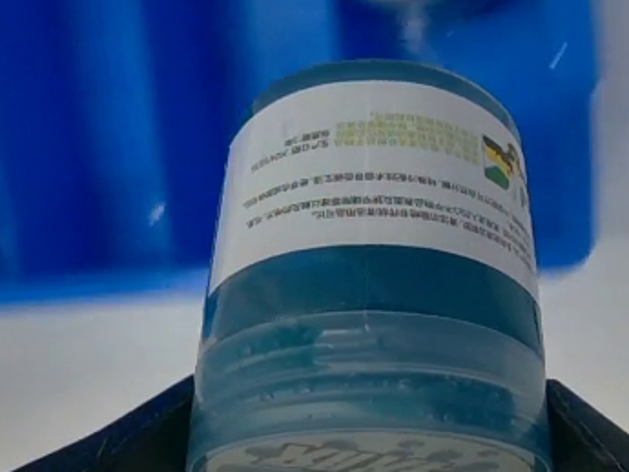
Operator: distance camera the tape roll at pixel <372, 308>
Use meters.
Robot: Maybe 0.104 m.
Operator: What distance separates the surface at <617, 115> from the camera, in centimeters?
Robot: The surface at <617, 115> sits about 29.7 cm away.
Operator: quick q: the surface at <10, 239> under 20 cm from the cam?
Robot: no
